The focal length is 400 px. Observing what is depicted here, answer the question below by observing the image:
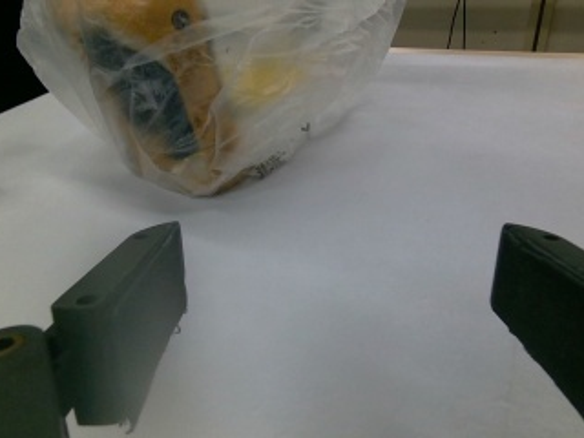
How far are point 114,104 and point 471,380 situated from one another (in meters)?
0.26

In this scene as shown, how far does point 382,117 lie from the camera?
1.075 feet

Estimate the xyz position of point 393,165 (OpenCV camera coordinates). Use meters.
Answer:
(0.070, -0.037, 0.272)

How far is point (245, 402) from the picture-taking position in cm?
16.1

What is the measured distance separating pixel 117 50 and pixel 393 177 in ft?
0.61

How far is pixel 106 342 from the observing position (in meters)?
0.07

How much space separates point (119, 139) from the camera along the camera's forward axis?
29.1cm

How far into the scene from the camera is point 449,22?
1369 millimetres

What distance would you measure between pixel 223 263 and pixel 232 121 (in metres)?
0.09

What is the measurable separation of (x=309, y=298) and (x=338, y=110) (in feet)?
0.60

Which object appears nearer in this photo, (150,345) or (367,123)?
(150,345)

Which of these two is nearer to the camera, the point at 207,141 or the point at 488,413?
the point at 488,413

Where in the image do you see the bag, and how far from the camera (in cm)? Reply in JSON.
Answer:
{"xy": [198, 83], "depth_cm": 23.7}

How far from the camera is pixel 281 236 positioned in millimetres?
236

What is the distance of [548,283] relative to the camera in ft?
0.25

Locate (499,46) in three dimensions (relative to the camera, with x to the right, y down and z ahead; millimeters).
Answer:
(714, -595, 1339)

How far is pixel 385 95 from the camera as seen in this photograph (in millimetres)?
359

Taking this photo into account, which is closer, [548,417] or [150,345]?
[150,345]
